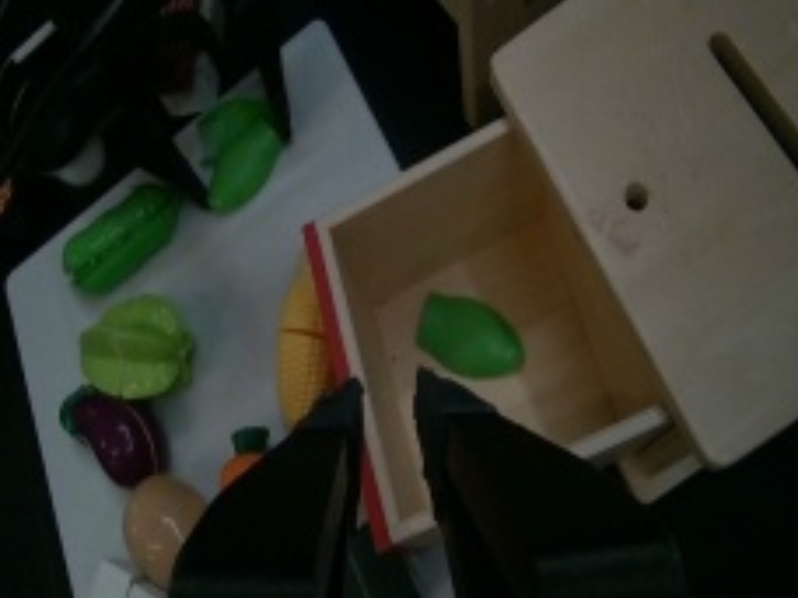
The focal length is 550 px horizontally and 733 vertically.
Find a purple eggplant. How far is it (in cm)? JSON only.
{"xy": [127, 442], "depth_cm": 30.7}
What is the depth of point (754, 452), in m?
0.268
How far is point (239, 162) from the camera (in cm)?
35.3
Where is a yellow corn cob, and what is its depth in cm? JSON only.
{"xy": [302, 354], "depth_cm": 29.0}
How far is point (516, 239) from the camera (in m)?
0.314
